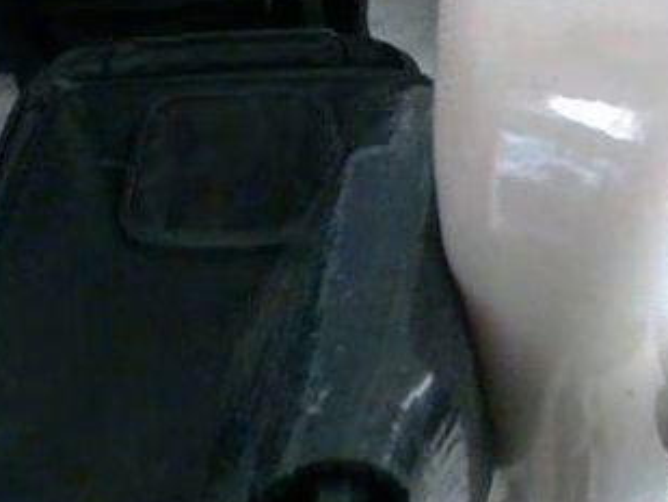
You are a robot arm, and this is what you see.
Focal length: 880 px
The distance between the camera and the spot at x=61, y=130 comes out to 79.9 cm.
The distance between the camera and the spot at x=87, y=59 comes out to 84.4 cm.
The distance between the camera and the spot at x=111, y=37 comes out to 103.8 cm.
